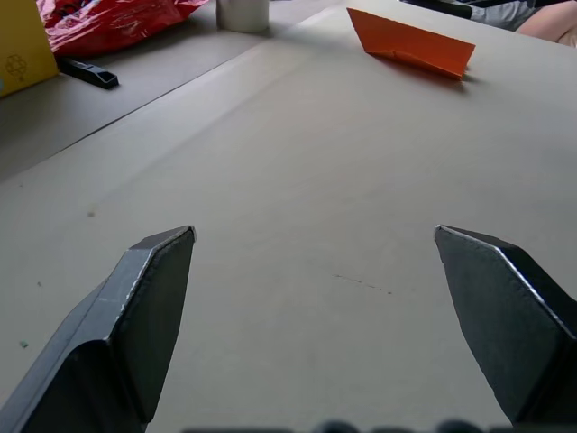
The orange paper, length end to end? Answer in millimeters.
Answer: 128
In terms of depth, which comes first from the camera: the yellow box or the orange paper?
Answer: yellow box
